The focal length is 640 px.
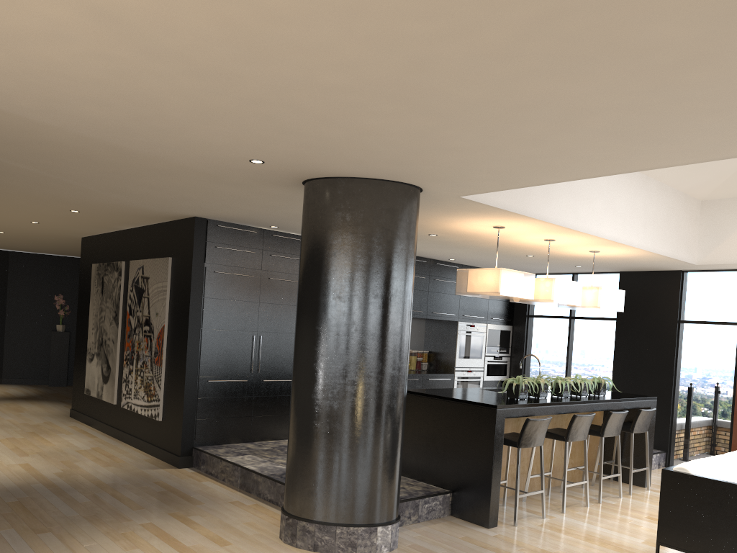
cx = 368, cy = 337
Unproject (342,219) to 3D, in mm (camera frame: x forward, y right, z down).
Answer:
(4602, -190, -850)

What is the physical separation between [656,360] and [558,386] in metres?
3.12

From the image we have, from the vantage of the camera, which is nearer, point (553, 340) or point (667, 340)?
point (667, 340)

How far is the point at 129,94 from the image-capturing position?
3.15 meters

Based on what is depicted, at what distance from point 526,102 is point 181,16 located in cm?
153

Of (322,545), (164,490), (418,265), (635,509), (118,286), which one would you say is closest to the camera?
(322,545)

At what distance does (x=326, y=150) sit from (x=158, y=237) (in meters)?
4.24

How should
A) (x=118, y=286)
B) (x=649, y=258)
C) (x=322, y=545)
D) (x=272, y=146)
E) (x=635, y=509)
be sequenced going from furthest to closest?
(x=118, y=286)
(x=649, y=258)
(x=635, y=509)
(x=322, y=545)
(x=272, y=146)

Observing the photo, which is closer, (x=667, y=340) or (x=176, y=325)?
(x=176, y=325)

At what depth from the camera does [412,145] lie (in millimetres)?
3702

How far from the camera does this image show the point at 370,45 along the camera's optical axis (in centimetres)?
242

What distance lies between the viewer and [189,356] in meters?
6.90

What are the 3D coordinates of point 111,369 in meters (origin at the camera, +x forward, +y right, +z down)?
(8.42, -3.41, 0.43)

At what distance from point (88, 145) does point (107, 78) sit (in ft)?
4.62

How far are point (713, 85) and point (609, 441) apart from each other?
592 centimetres

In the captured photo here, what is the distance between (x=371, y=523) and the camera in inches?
183

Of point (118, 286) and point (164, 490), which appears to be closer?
point (164, 490)

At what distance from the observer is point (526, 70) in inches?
100

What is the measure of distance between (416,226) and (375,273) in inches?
20.3

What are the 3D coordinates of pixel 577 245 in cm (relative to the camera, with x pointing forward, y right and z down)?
(716, 236, -103)

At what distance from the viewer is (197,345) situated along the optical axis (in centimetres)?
695

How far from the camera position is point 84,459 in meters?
7.03

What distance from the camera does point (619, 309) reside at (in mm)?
7414
